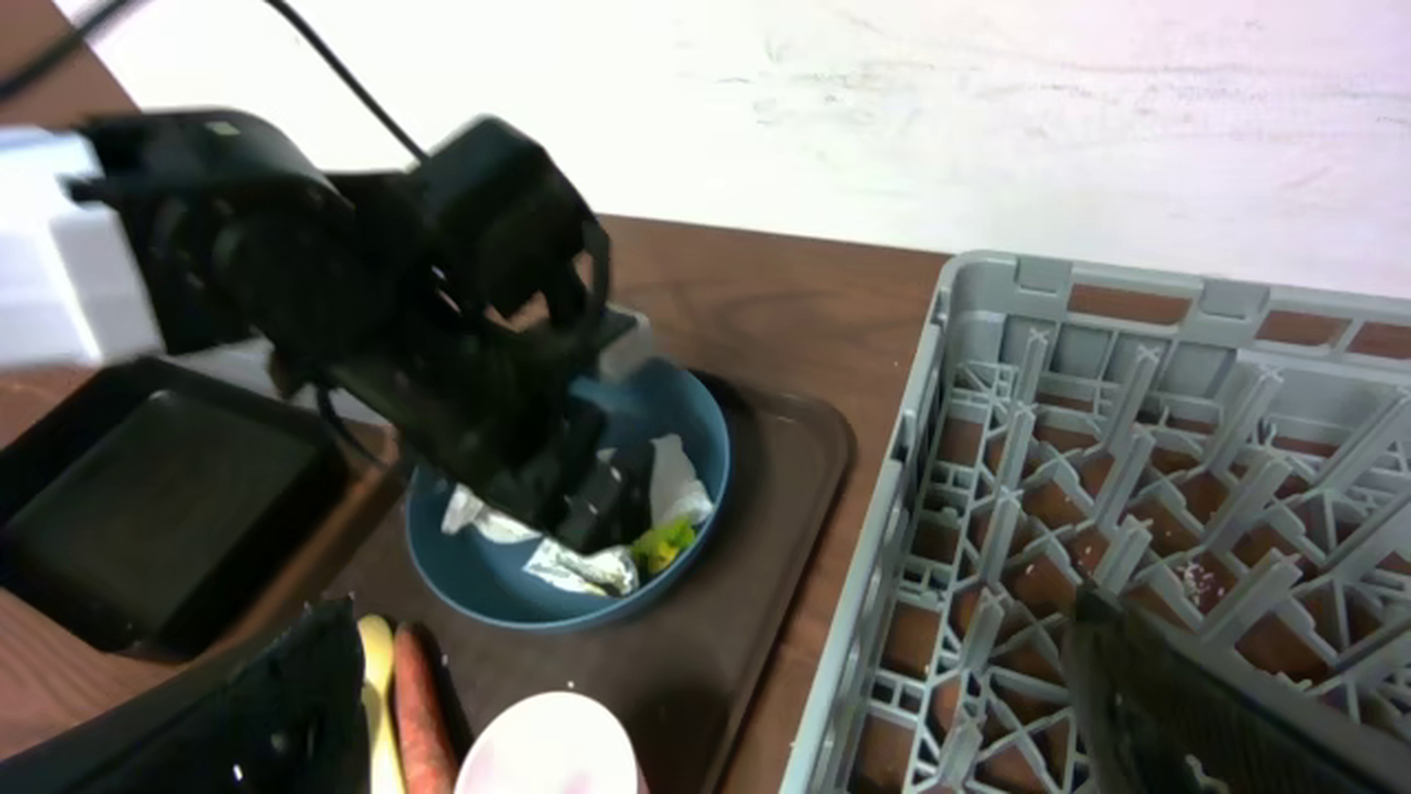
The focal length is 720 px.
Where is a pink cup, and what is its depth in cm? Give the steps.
Pixel: (552, 748)
Opposite edges: (477, 743), (629, 743)
Size in the image = 629 - 477 = 152 px
Actual size ≈ 6.6 cm
Depth = focal length · actual size / size in the image = 720 · 6.6 / 152 = 31.3 cm
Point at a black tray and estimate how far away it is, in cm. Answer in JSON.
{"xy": [173, 477], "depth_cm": 55.6}
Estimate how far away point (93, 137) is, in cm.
21.3
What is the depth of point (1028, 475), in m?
0.42
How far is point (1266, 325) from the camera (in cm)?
39.4
